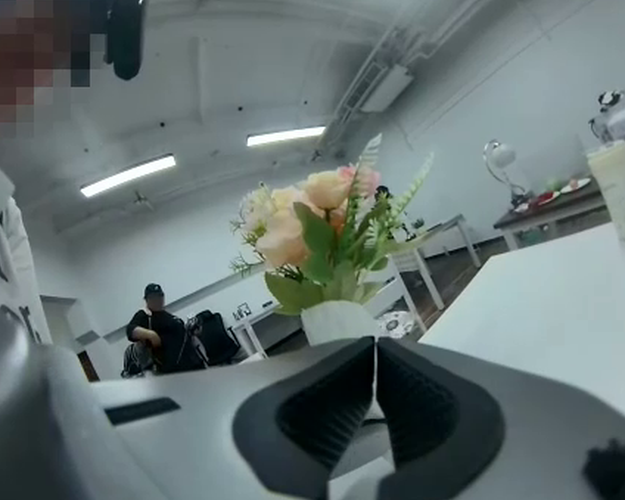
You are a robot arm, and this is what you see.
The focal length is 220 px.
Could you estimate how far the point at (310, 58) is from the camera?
232.7 cm
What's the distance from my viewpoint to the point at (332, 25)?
186.5 cm
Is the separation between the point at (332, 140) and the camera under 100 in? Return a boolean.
false
